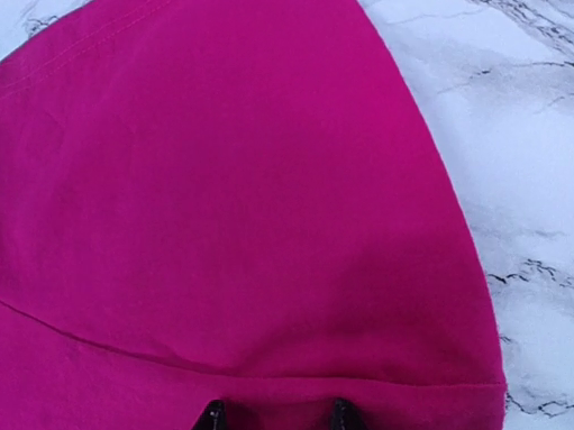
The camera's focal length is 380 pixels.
Operator: Relative to pixel (275,406), how far back does pixel (61,185) sit? (in meters) Tell me briefly.
Robot: Pixel (61,185) sits 0.027 metres further back.
Operator: Relative to pixel (493,413), how far back does pixel (183,179) sit? (in meters) Tell me briefly.
Robot: Pixel (183,179) sits 0.033 metres further back.
Operator: What depth does the camera see pixel (114,330) at? (in meters) Tell me briefly.
Robot: 0.107 metres from the camera.
Operator: What is the true 3D distance from pixel (413,1) to pixel (275,406)? (in meters) Tell me briefly.
Robot: Approximately 0.142 metres.
Operator: Estimate the camera's range to pixel (413,1). (in meters) Tell me briefly.
Robot: Estimated at 0.122 metres.
Operator: I want to know how far pixel (501,88) is from the camera. (in meters) Tell me briefly.
Robot: About 0.111 metres from the camera.
